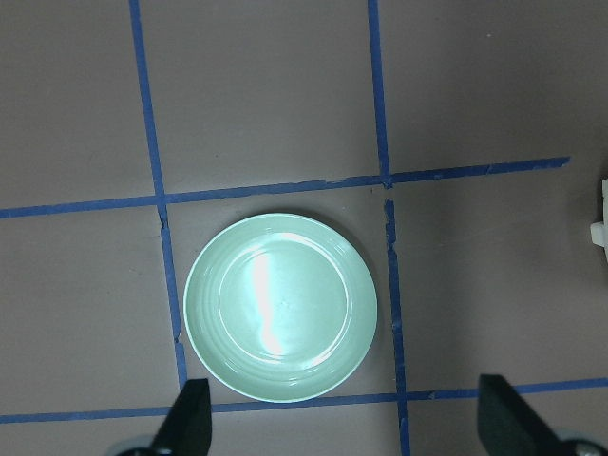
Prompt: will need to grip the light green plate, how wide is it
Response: about 20.7 cm

